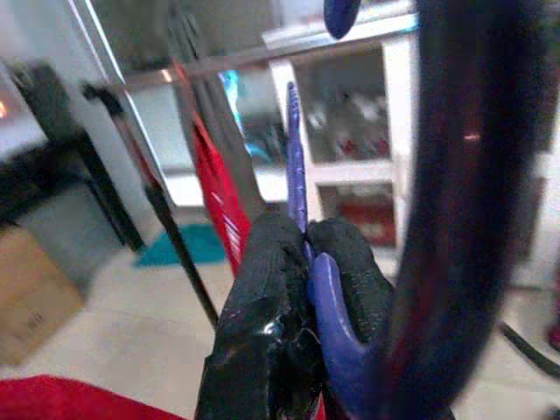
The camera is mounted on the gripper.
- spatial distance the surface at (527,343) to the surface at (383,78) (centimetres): 76.6
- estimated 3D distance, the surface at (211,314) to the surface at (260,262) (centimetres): 68.3
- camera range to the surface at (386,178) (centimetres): 96.7
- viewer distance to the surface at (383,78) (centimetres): 85.9
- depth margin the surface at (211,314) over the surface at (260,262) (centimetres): 63.8
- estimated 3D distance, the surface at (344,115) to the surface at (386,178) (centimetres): 20.5
